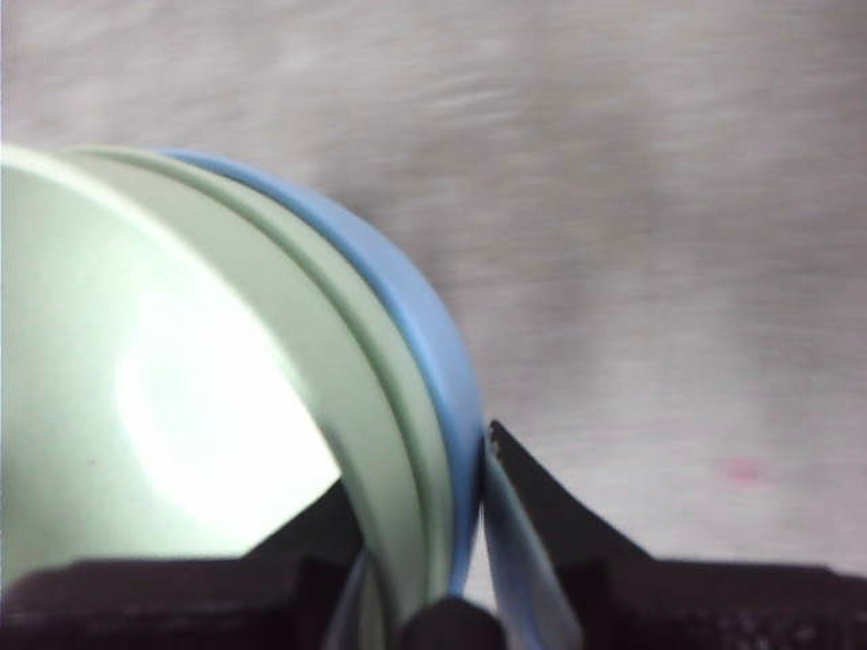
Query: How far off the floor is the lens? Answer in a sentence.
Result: The camera is at 21.6 cm.
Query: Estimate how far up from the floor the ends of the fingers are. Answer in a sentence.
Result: The tips are 9.0 cm up.
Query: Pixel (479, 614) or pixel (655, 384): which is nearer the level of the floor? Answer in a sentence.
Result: Pixel (655, 384) is lower.
